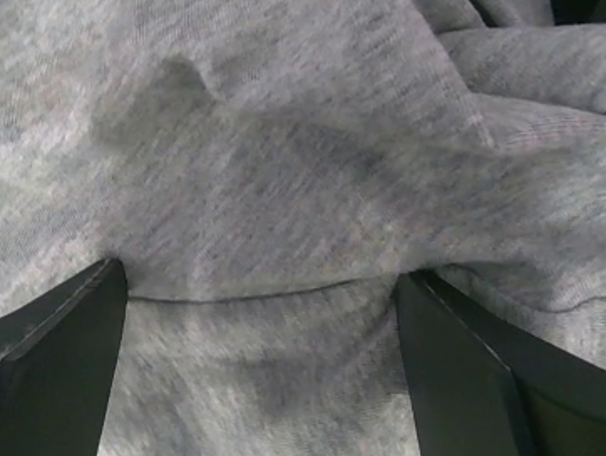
estimated depth of the spot at pixel 186,9: 12.0 centimeters
depth to the spot at pixel 508,4: 12.1 centimeters
distance from the spot at pixel 146,20 to the spot at pixel 354,29: 4.0 centimeters
the spot at pixel 272,138 depth value: 12.9 centimeters
the spot at pixel 146,20 z-depth: 12.2 centimeters
